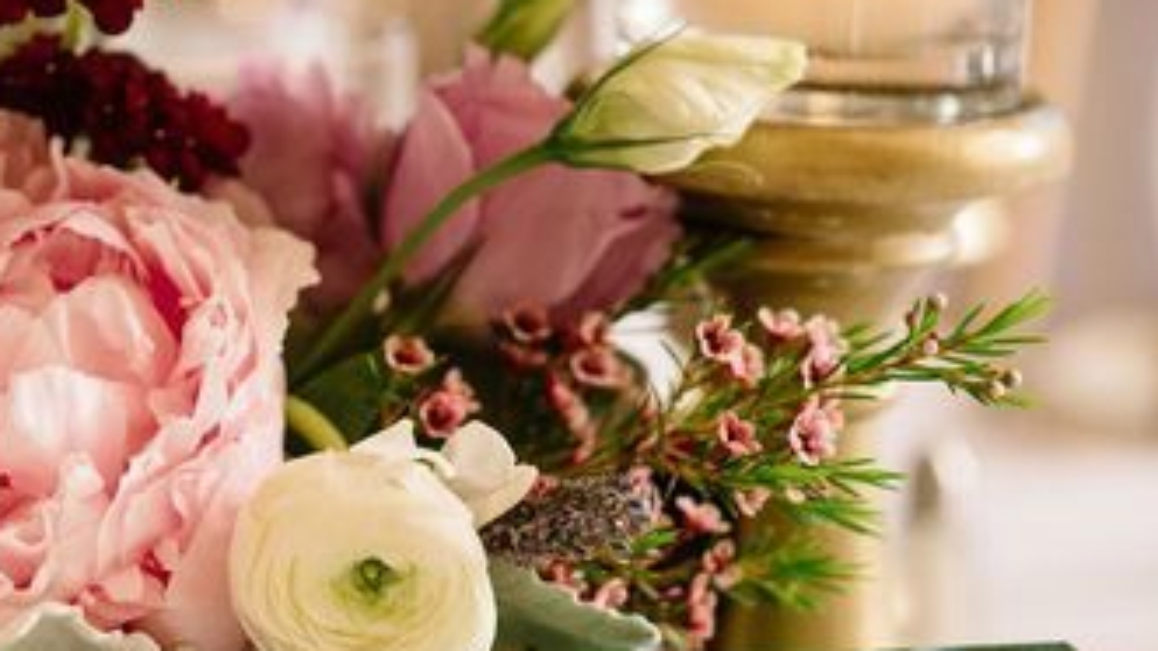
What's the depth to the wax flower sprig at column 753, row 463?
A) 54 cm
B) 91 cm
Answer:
B
